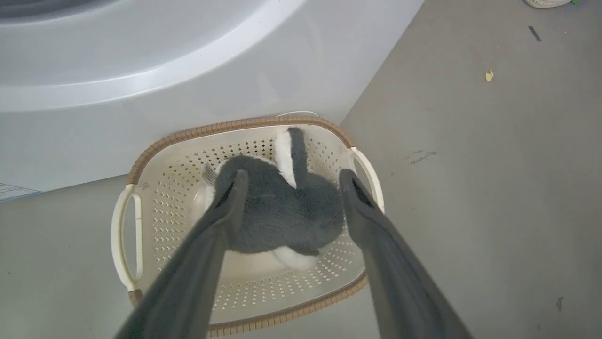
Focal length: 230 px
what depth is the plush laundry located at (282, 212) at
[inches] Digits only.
12.2
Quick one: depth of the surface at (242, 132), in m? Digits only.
0.320
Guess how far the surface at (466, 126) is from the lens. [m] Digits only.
0.547
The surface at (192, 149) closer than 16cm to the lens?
No.
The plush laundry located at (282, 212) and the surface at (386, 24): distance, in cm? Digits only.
24.5
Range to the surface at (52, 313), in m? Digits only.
0.339
